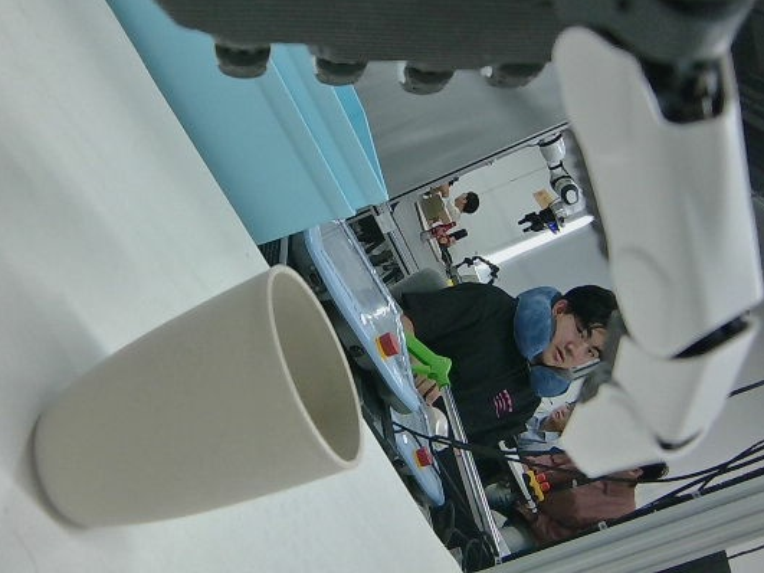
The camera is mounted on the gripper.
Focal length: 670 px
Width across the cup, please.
6.6 centimeters.
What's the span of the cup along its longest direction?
12.3 centimeters.
